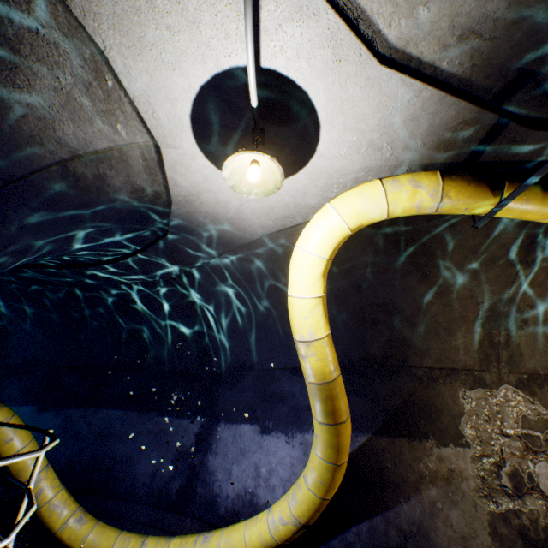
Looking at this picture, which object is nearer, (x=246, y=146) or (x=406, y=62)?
(x=406, y=62)

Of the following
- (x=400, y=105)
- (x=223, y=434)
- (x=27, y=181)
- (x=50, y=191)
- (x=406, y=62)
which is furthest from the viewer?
(x=223, y=434)

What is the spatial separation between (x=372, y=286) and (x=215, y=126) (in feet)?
9.54

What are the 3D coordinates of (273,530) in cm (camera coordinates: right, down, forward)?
(-1, 325, 347)

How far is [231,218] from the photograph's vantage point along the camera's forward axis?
350 cm

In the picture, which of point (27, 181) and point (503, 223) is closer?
point (27, 181)

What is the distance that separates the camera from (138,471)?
583 cm

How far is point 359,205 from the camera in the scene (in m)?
2.63

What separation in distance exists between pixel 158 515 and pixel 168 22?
284 inches

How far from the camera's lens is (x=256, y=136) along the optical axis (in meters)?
2.32

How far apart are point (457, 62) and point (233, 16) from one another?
5.04ft

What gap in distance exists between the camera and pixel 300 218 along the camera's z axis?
11.2 ft

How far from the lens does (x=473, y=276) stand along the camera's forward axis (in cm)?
373

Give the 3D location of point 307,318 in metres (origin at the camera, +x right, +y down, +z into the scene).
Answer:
(0.36, 0.47, 2.88)

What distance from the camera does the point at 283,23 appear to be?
1686 mm

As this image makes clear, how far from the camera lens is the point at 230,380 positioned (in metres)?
5.62

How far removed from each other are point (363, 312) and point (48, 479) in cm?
558

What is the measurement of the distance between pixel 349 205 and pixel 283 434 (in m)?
3.81

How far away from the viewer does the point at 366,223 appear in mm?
2734

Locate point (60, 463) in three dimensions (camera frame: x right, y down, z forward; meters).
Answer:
(-4.84, 4.29, 6.20)

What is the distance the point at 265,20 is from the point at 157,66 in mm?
816

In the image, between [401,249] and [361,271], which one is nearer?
[401,249]

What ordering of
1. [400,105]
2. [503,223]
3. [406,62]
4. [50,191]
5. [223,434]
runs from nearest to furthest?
[406,62] < [400,105] < [50,191] < [503,223] < [223,434]
